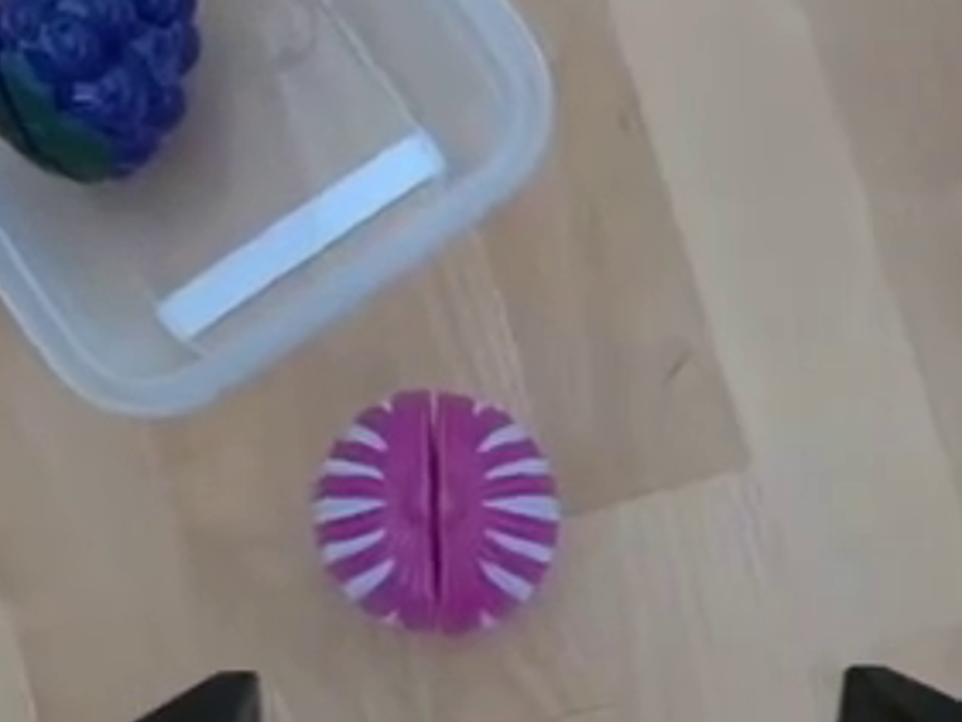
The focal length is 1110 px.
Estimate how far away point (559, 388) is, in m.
0.275
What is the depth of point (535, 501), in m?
0.240
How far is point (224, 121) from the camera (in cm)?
28.5
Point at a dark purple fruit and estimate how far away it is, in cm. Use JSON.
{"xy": [83, 53], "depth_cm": 24.0}
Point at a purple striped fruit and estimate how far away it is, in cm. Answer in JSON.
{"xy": [436, 511], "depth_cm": 23.3}
